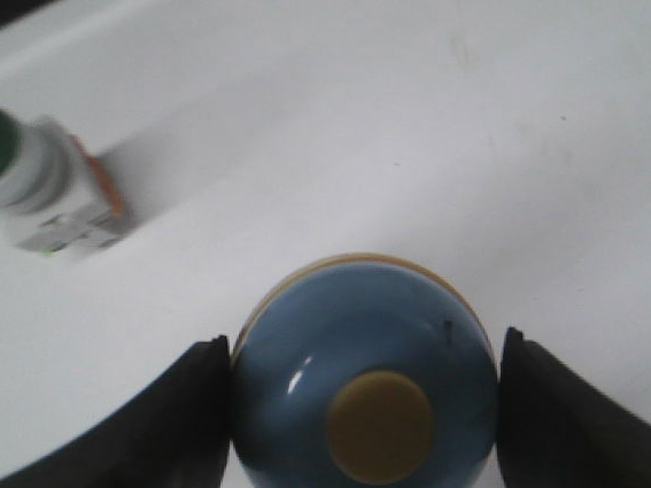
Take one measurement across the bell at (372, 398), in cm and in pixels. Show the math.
True size ≈ 5.3 cm
Endpoints: (232, 398), (496, 398)
Apparent size = 496 - 232 = 264 px
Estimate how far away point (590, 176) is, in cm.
25.8
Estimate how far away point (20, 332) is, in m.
0.23
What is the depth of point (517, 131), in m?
0.26
